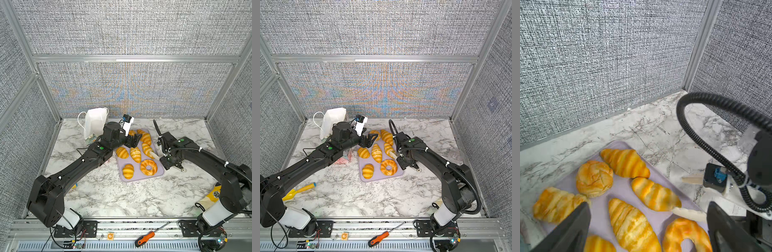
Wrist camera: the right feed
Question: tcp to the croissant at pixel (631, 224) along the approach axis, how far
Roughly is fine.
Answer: Around 0.11 m forward.

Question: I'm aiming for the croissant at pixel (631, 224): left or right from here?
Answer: Going by the photo, left.

